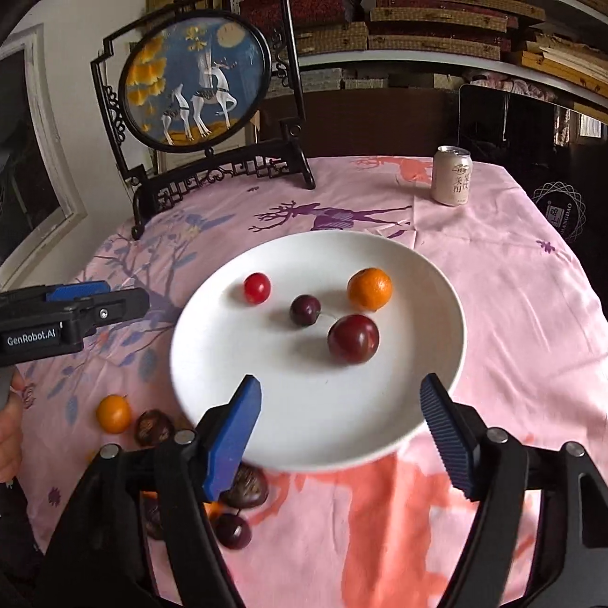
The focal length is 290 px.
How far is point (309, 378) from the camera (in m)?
0.224
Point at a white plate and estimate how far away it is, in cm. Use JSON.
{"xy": [327, 414], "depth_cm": 20.2}
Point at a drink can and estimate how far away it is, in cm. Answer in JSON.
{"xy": [452, 163], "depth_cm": 37.1}
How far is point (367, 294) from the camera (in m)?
0.245
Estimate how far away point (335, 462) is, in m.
0.151
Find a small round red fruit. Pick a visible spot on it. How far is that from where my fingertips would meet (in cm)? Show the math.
Where the fingertips would meet: at (344, 384), depth ≈ 12.9 cm
Small round red fruit: at (256, 288), depth ≈ 27.3 cm
Forward = object depth − fingertip depth = 27.3 − 12.9 = 14.4 cm
Right of the fingertips ≈ -8.5 cm
Down from the fingertips ≈ -5.3 cm
Distance = √(forward² + right² + down²) = √(14.4² + (-8.5)² + (-5.3)²) = 17.5 cm
